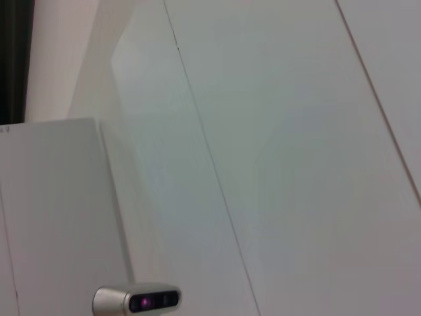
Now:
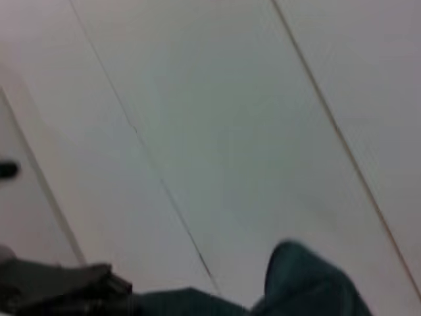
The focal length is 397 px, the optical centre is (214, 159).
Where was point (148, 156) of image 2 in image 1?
[237, 234]
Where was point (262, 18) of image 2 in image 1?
[373, 130]
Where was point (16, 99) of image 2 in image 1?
[123, 162]
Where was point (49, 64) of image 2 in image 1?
[161, 138]
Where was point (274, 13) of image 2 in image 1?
[386, 127]
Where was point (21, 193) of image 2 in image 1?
[105, 247]
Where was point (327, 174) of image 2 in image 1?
out of view
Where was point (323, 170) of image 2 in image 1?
out of view
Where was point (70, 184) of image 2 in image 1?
[153, 247]
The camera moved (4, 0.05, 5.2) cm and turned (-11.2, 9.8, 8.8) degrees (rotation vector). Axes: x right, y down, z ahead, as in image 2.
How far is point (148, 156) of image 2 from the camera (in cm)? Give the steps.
In image 1: (237, 234)
Lens distortion: small
Without the rotation = (237, 234) rotated by (11.2, -9.8, -8.8) degrees = (174, 157)
Disparity in x = 174 - 148 = 26 px
Pixels from centre = 174 - 214 = -40 px
Depth = (focal length * move right - pixels from centre * move ahead) / disparity = (397 * 4 - (-40) * 5.2) / 26 = (1588 - (-208)) / 26 = 1796 / 26 = 69.1 cm
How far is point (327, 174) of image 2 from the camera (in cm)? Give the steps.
In image 1: out of view, so can't triangulate
Estimated depth ~ 44.4 cm
